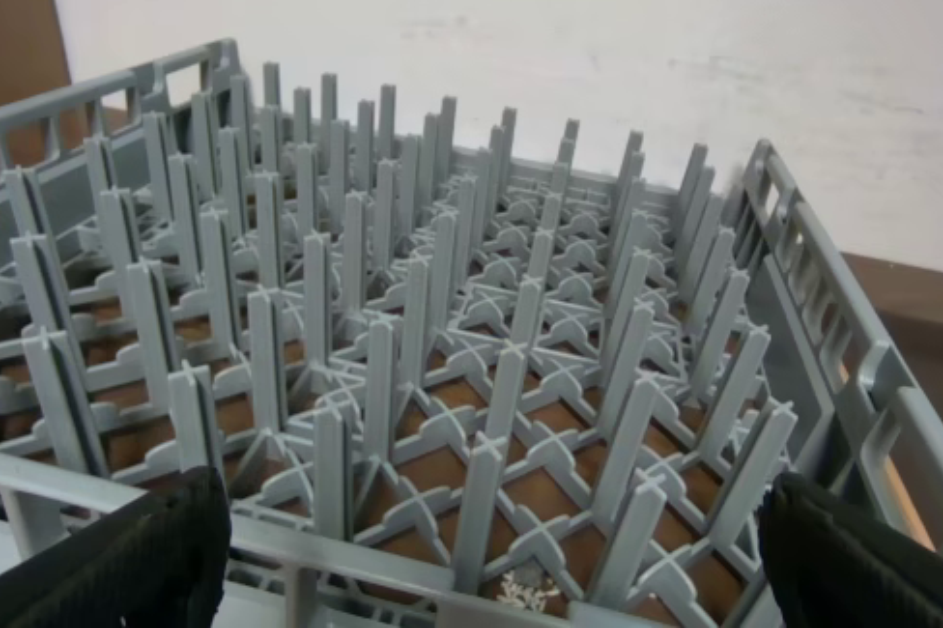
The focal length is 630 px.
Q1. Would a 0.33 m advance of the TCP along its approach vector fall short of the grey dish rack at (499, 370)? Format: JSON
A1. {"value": false}

